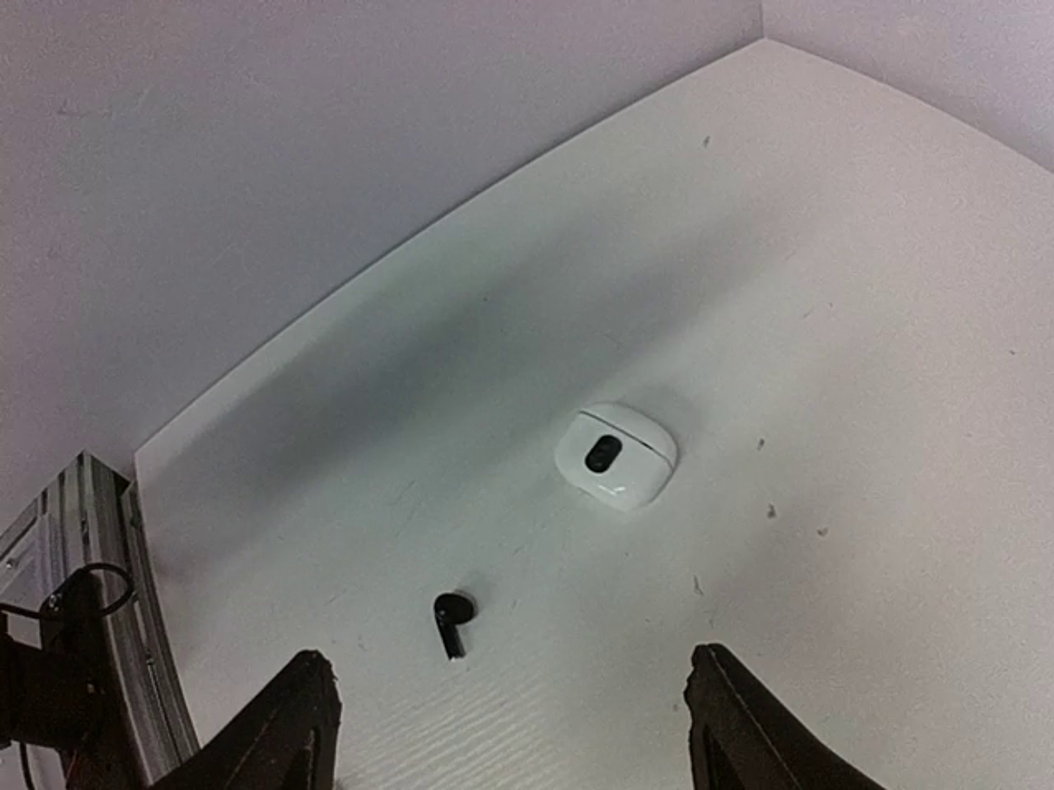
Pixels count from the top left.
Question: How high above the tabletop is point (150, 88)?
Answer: 20.4 centimetres.

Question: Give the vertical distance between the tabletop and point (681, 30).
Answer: 4.1 centimetres.

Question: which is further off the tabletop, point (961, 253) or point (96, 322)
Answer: Point (96, 322).

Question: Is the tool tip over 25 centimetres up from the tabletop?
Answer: No.

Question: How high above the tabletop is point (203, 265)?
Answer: 8.4 centimetres.

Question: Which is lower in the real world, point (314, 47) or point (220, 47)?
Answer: Point (314, 47).

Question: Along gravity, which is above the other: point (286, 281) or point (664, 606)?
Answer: Point (286, 281).

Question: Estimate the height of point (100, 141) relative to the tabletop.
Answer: 19.8 centimetres.

